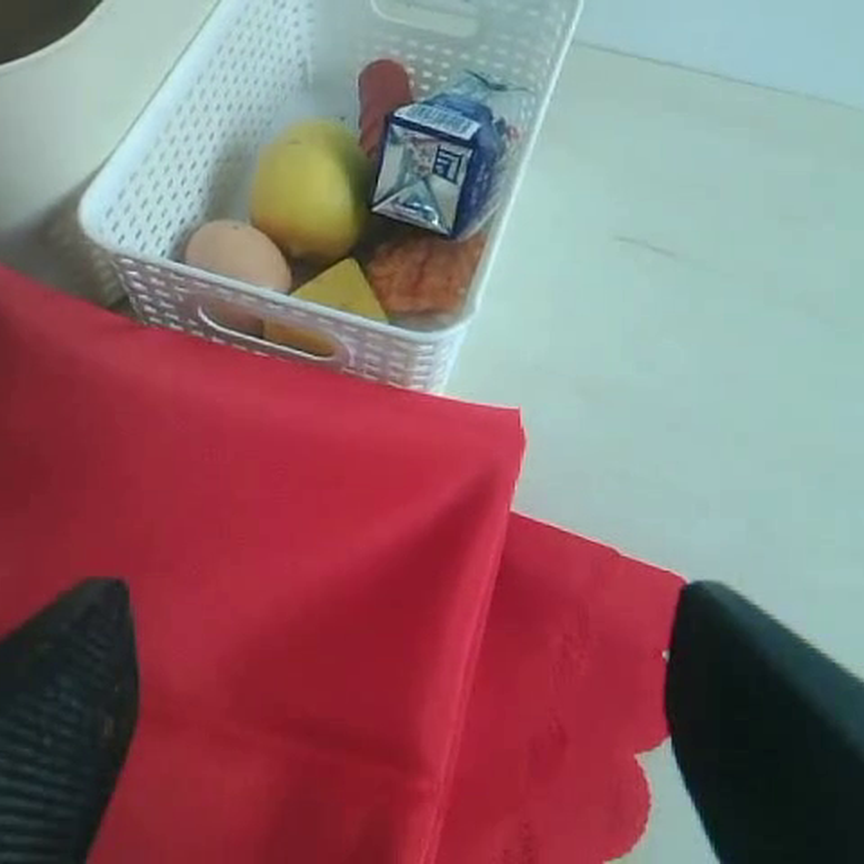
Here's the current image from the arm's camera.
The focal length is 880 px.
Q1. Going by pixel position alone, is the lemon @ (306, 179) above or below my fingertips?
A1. In the picture, the lemon @ (306, 179) is above the fingertips.

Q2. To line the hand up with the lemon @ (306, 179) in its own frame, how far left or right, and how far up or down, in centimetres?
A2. Shift 3.8 cm left and 2.9 cm up.

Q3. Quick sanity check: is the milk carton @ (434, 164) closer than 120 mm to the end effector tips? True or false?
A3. false

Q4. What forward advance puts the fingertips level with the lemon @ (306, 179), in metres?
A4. Roughly 0.284 m.

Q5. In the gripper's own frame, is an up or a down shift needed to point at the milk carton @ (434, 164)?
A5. Shift up.

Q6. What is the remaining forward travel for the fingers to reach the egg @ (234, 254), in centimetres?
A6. Roughly 26.5 cm ahead of the tips.

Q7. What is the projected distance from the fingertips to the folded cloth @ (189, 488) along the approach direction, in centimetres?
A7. About 18.8 cm.

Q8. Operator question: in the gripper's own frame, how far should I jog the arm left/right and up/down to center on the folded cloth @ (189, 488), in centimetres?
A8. Shift 7.5 cm left and 6.9 cm down.

